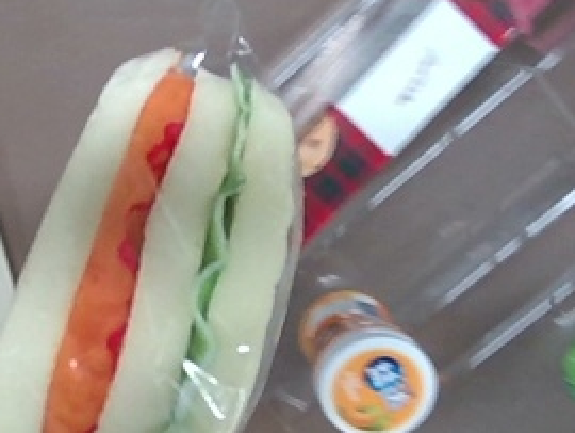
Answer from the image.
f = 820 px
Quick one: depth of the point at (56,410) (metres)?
Looks like 0.141 metres.
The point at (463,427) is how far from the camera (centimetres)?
I'd say 59.8 centimetres.
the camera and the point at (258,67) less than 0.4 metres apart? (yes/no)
No.
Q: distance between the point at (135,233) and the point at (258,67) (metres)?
0.386 metres
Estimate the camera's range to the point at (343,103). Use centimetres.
That's 43.2 centimetres.
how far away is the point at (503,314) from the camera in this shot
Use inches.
It's about 22.8 inches away.
